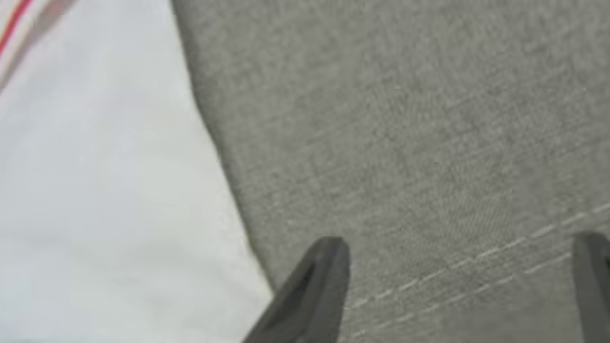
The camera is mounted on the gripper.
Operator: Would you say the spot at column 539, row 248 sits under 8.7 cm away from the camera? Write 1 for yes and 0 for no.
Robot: 0
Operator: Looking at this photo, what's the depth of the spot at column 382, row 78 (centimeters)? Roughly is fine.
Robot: about 11 cm
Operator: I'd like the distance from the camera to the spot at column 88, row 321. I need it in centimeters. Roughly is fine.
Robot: about 16 cm
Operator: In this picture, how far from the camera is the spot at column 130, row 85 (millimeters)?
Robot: about 144 mm
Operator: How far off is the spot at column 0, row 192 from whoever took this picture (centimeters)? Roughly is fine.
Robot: about 17 cm
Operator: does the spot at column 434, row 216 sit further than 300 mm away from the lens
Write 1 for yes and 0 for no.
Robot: 0
